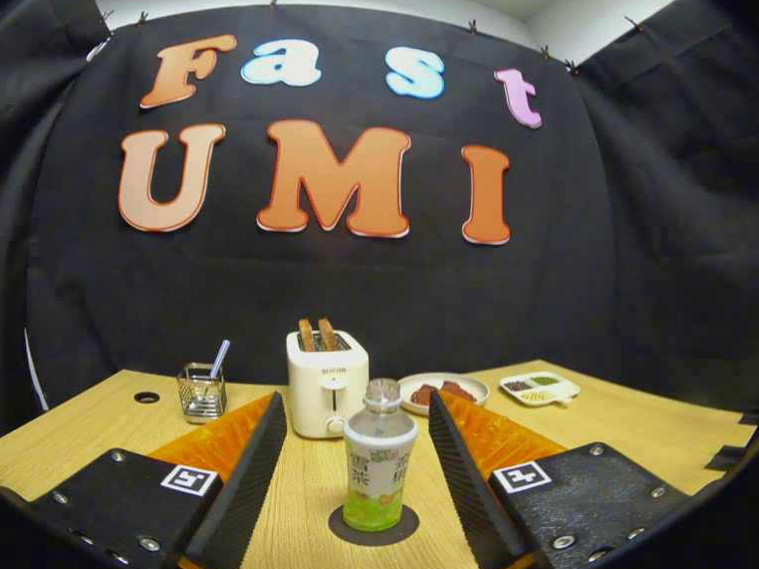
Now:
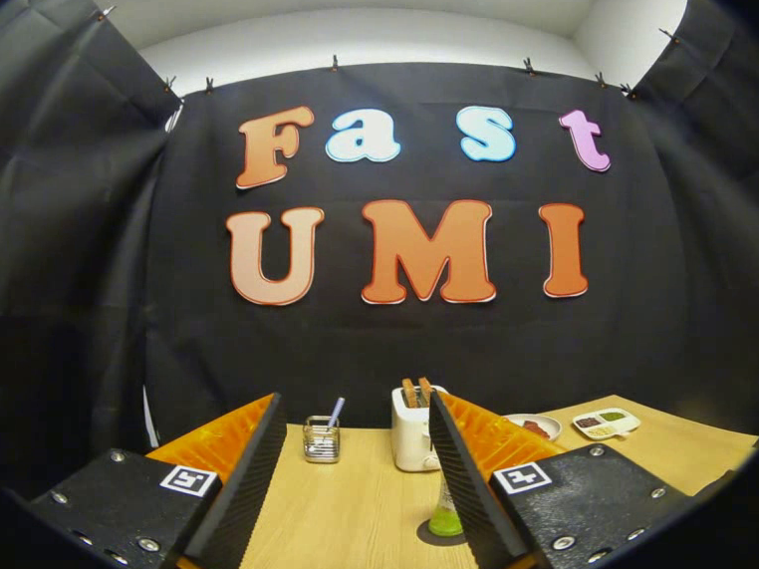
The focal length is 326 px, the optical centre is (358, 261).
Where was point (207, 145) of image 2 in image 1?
[122, 72]
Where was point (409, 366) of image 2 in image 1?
[304, 305]
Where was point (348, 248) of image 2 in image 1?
[247, 168]
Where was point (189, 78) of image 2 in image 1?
[126, 13]
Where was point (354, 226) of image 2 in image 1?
[257, 145]
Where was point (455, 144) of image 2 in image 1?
[380, 78]
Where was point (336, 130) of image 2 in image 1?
[256, 55]
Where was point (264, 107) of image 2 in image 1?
[189, 35]
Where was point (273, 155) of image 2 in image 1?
[185, 76]
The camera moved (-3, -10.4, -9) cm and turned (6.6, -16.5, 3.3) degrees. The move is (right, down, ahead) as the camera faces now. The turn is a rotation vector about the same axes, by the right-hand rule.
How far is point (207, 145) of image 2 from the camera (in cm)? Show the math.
Same point in image 1: (122, 72)
Lens distortion: too large to triangulate
Depth by eye ≈ 96.3 cm
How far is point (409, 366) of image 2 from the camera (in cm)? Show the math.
Same point in image 1: (304, 305)
Lens distortion: too large to triangulate
Depth by eye ≈ 72.7 cm
